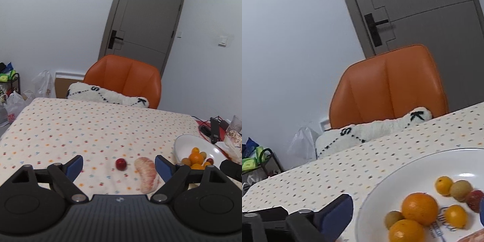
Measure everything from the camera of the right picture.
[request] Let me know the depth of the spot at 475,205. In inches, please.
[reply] ~9.6 in
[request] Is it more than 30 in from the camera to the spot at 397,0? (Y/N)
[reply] Y
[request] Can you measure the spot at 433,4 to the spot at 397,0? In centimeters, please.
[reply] ~24.8 cm
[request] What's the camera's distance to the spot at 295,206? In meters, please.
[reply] ~0.452 m
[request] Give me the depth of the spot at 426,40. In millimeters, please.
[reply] ~1636 mm
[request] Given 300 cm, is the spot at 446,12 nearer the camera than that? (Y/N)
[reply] Y
